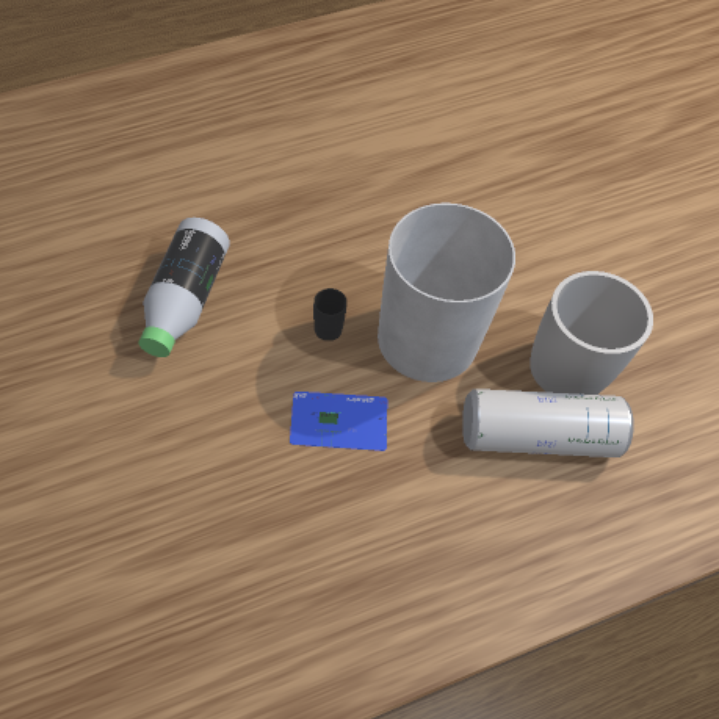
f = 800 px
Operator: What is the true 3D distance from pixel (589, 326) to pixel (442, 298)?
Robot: about 13.9 centimeters
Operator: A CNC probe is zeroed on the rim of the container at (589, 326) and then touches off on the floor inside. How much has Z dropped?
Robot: about 9.0 centimeters
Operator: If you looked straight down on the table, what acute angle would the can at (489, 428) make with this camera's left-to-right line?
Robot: about 1°
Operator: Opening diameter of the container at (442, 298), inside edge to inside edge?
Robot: about 9.9 centimeters
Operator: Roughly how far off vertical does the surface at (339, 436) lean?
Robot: about 90°
